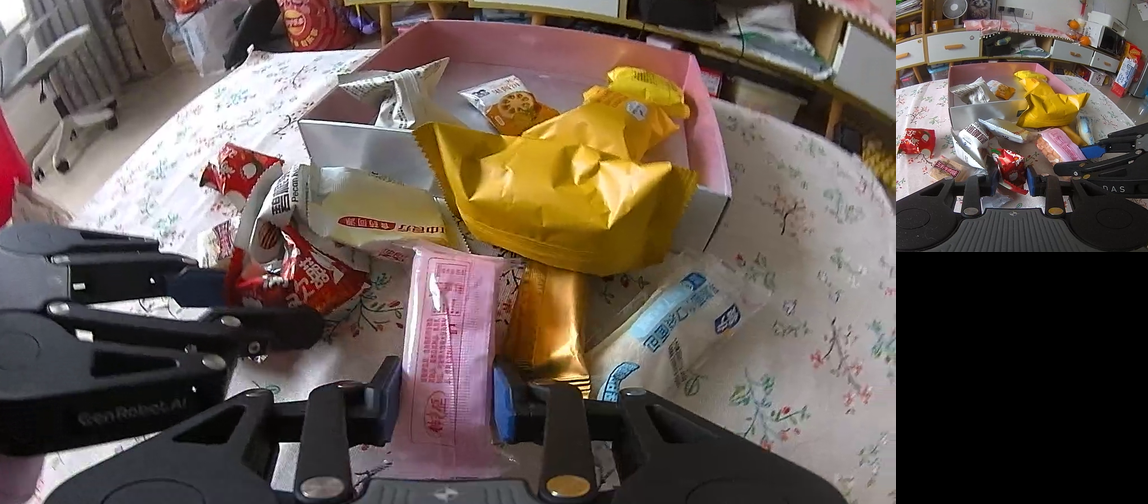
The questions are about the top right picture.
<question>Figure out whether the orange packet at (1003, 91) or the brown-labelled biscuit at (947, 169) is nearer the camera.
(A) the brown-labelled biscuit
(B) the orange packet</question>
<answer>A</answer>
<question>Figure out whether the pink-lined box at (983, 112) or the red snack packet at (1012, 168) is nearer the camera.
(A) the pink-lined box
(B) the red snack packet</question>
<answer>B</answer>
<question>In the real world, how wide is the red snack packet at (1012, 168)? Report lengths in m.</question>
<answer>0.026 meters</answer>
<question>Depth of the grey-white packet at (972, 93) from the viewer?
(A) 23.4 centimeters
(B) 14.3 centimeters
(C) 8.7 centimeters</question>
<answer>A</answer>
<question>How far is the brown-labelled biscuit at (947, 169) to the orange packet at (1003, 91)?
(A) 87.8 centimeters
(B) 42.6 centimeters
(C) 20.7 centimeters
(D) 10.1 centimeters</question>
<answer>C</answer>
